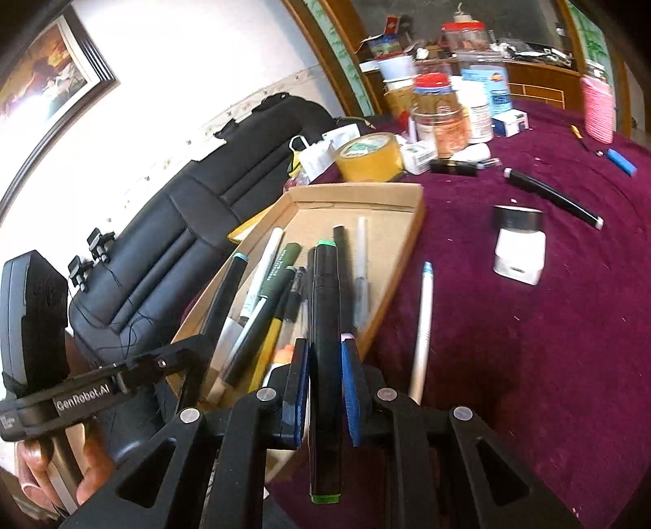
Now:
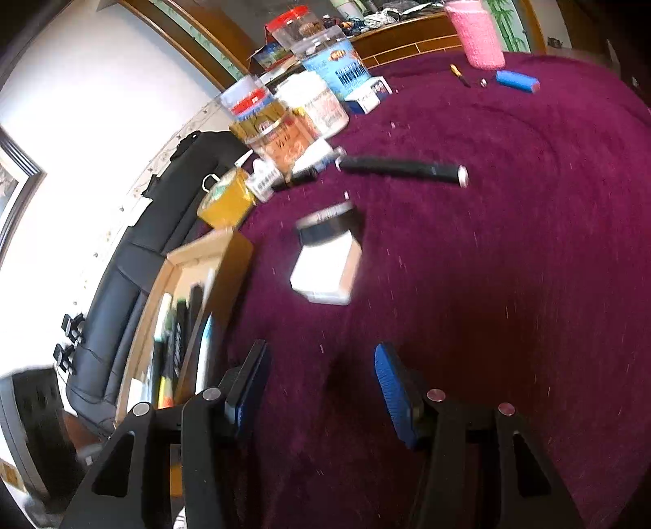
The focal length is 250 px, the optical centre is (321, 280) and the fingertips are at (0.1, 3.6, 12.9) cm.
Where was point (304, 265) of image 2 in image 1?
[506, 244]
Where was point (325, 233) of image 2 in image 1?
[523, 225]
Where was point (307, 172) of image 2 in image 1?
[473, 166]
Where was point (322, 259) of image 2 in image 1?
[523, 244]
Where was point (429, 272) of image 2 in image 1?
[584, 281]
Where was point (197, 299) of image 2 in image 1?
[348, 242]
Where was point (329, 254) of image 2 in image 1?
[528, 242]
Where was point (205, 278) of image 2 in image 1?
[354, 224]
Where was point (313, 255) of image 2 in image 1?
[512, 238]
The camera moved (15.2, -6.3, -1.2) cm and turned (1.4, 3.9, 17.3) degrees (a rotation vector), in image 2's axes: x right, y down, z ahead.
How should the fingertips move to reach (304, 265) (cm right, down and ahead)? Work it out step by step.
Match in image 1: (506, 244)
Lens distortion: too large to triangulate
Estimated depth ≈ 20.1 cm
Right of the camera = (x - centre x) × depth / focal length = (304 - 321) × 20.1 / 250 = -1.4 cm
Down from the camera = (y - centre y) × depth / focal length = (265 - 280) × 20.1 / 250 = -1.2 cm
Offset = (right, down, depth) - fingertips = (-1.4, -1.2, 20.1) - (0.1, 3.6, 12.9) = (-1.5, -4.8, 7.2) cm
Between the fingers? no
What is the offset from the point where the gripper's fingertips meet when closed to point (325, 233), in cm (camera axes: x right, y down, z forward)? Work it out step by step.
Match in image 1: (523, 225)
Lens distortion: too large to triangulate
Estimated depth ≈ 19.4 cm
Right of the camera = (x - centre x) × depth / focal length = (325 - 321) × 19.4 / 250 = 0.3 cm
Down from the camera = (y - centre y) × depth / focal length = (233 - 280) × 19.4 / 250 = -3.6 cm
Offset = (right, down, depth) - fingertips = (0.3, -3.6, 19.4) - (0.1, 3.6, 12.9) = (0.2, -7.2, 6.5) cm
Between the fingers? no
